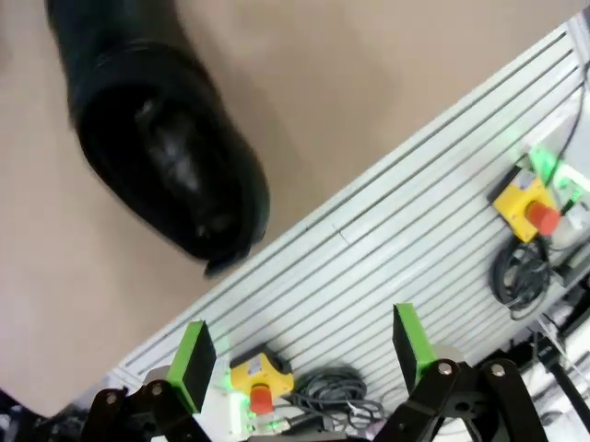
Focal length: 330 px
> How far is the spot at pixel (300,406) from where the picture was taken? (in mm)
Estimated at 568 millimetres.
> Next: the spot at pixel (419,186) or the spot at pixel (558,294), which is closer to the camera?
The spot at pixel (419,186), it seems.
> For this photo, is the spot at pixel (112,246) or the spot at pixel (414,251) closer to the camera?
The spot at pixel (112,246), it seems.
> The spot at pixel (300,406) and the spot at pixel (419,186): distance? (in mm)
Close to 446 millimetres.
> how far apart the spot at pixel (558,294) and the spot at pixel (367,236)
(in mm)
About 500 millimetres, straight-line.
